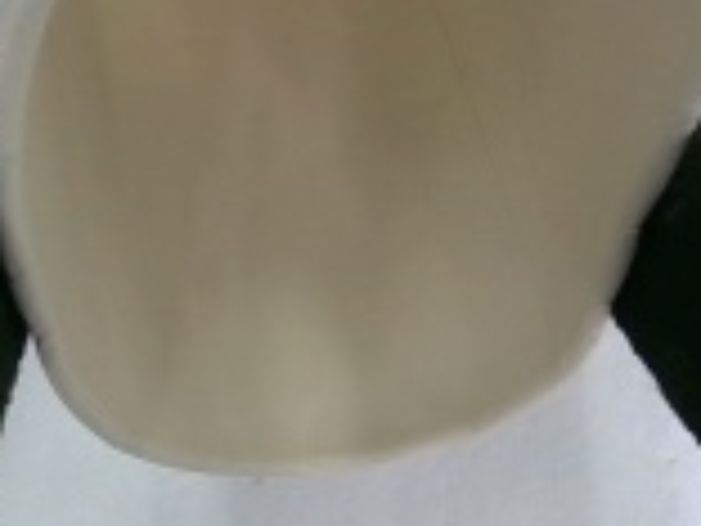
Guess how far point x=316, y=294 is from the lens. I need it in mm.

approx. 107 mm

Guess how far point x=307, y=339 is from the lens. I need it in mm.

approx. 105 mm

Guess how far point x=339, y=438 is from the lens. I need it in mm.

approx. 104 mm

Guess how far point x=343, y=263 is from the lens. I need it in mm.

approx. 109 mm

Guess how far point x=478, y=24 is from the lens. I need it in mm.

approx. 107 mm

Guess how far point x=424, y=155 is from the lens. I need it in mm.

approx. 113 mm

